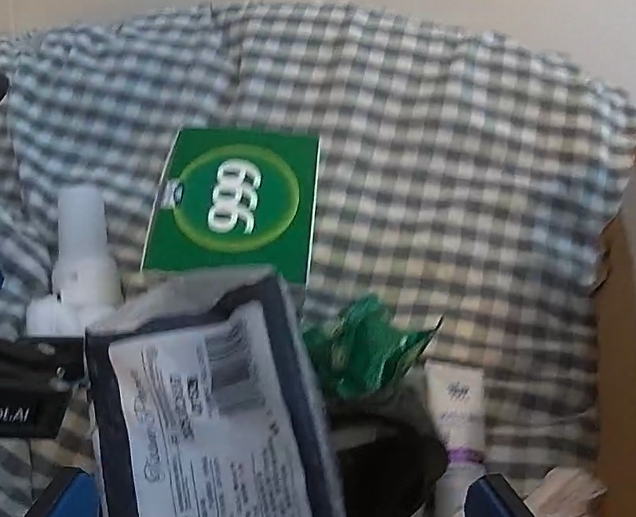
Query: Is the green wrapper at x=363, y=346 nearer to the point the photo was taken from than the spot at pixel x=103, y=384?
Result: no
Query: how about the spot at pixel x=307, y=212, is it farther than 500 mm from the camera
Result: no
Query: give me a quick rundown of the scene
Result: Several items are lying on a checked cloth, including a flat green box with 999 on it, a crumpled green wrapper, a white tube and a white plastic object. A dark package with a printed label and barcode is in the foreground. Part of something brown that looks like cardboard shows at the right edge.
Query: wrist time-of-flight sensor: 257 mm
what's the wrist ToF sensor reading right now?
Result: The wrist time-of-flight sensor reads 257 mm.
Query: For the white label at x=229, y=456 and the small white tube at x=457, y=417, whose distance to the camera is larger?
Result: the small white tube
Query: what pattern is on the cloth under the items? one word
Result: Checkered
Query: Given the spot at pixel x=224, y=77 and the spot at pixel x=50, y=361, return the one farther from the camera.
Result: the spot at pixel x=224, y=77
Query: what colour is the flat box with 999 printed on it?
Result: The box with 999 on it is green.
